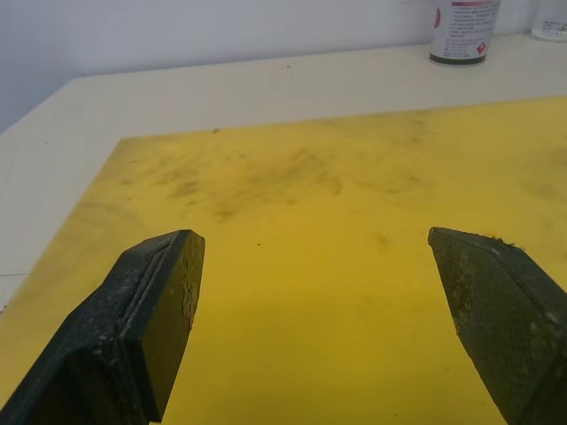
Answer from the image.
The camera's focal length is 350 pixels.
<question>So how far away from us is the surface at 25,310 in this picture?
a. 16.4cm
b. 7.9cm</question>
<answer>a</answer>
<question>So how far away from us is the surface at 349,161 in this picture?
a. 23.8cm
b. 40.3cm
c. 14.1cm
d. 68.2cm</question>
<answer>a</answer>
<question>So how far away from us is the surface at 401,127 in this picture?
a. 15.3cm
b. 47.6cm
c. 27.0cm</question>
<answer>c</answer>
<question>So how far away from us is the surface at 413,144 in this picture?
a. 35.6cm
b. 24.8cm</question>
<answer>b</answer>
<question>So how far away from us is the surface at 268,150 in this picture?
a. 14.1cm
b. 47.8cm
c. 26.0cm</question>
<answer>c</answer>
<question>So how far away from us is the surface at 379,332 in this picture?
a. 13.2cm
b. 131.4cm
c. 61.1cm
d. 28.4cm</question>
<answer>a</answer>
